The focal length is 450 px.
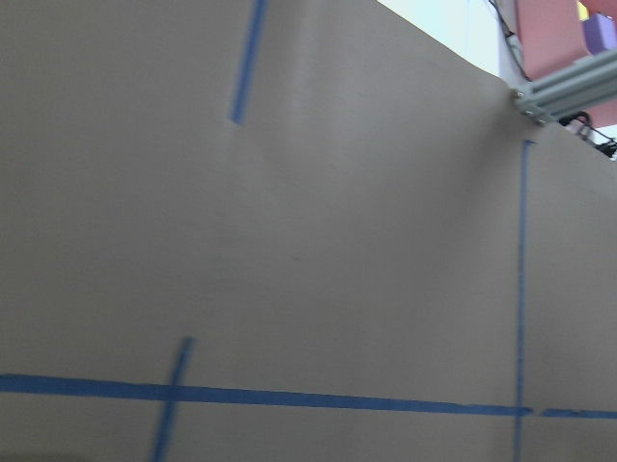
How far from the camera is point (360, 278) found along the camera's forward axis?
40.2 centimetres

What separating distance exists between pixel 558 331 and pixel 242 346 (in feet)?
1.46

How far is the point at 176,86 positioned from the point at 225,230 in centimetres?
11.2

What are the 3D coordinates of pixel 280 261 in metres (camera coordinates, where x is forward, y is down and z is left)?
(0.358, 0.022, 0.023)

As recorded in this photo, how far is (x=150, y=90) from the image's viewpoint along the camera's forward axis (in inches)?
12.60

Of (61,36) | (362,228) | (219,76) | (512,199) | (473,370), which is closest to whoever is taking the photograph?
(61,36)

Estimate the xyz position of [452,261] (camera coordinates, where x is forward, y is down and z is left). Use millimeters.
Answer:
(476, 30, -152)

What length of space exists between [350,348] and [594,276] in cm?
46.0

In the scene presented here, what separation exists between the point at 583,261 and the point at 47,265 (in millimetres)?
660

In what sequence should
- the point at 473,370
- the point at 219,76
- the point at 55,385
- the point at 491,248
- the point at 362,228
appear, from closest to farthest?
the point at 55,385 → the point at 219,76 → the point at 362,228 → the point at 473,370 → the point at 491,248

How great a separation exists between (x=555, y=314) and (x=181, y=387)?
19.15 inches

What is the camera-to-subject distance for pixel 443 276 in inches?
18.32

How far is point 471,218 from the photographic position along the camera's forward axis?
1.658 ft

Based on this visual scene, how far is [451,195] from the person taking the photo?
490mm

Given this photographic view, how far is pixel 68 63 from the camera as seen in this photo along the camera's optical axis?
0.958 ft

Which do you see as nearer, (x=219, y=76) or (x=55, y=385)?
(x=55, y=385)

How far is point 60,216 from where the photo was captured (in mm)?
276

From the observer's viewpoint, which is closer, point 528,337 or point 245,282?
point 245,282

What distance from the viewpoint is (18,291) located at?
259mm

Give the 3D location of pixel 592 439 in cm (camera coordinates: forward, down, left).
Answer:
(58.6, 27.2, -37.3)

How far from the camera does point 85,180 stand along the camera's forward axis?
0.29 metres

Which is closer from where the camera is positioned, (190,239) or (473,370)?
(190,239)

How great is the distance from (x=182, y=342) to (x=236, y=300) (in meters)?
0.05
